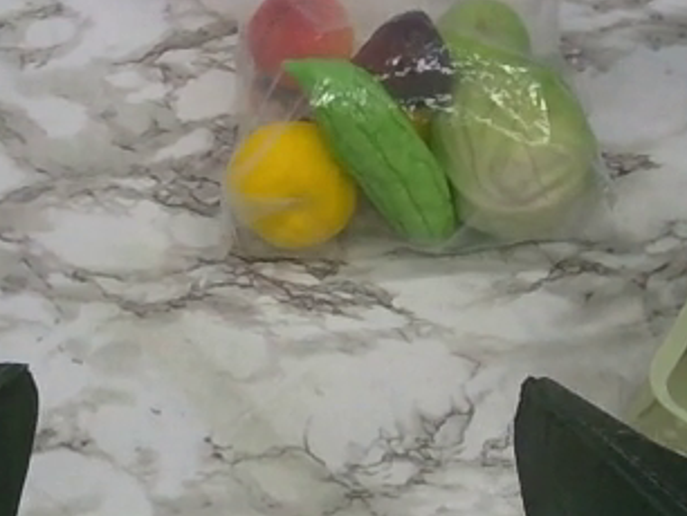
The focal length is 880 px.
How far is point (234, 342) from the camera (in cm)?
50.2
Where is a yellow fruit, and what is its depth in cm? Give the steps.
Position in the image: (290, 194)
Edge pixels: (252, 135), (323, 242)
Size in the image = √((323 - 252)² + (242 - 135)²) = 128 px
True size ≈ 7.2 cm
Depth = focal length · true size / size in the image = 880 · 7.2 / 128 = 49.5 cm
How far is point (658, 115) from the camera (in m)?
0.590
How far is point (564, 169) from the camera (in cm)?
46.6
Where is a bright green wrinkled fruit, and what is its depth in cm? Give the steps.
Position in the image: (515, 144)
Edge pixels: (499, 239), (534, 63)
Size in the image = √((534 - 499)² + (239 - 63)²) = 179 px
True size ≈ 9.8 cm
Depth = focal length · true size / size in the image = 880 · 9.8 / 179 = 48.2 cm
